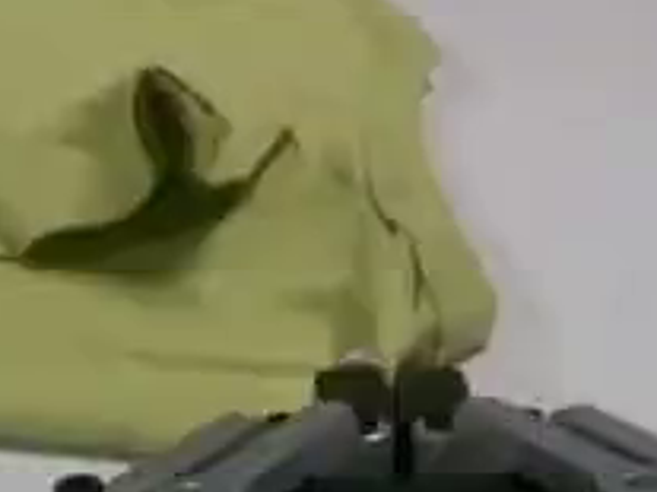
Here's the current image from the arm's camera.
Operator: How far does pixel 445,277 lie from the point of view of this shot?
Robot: It's about 10 inches away.
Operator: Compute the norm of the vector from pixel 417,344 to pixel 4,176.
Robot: roughly 5 inches
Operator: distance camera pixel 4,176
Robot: Around 11 inches.
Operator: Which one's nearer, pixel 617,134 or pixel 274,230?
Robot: Should be pixel 274,230.
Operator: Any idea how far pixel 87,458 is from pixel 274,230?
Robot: About 3 inches.
